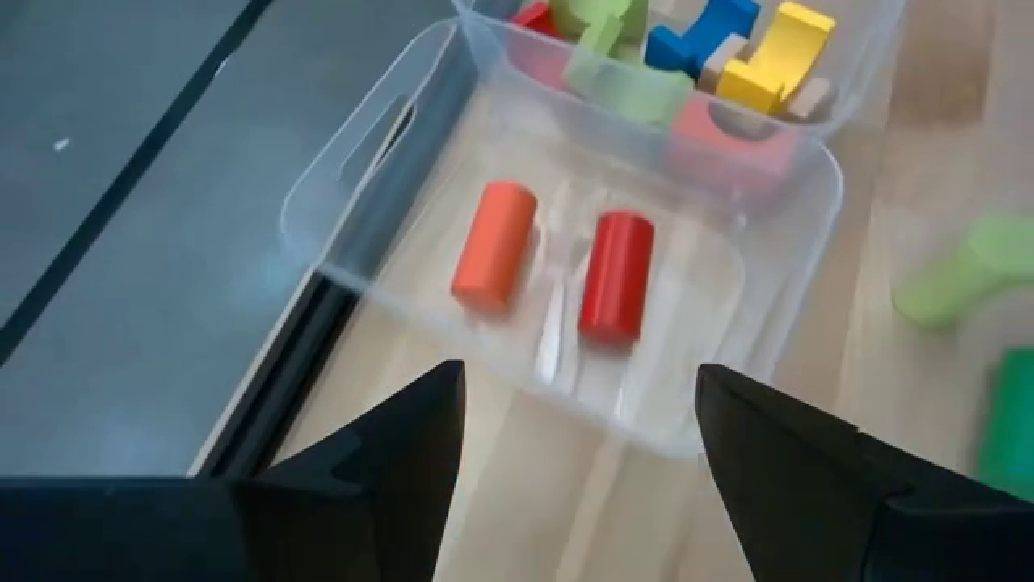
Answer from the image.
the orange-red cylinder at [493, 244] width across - 3.0 cm.
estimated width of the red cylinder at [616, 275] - 2.9 cm.
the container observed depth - 25.7 cm.
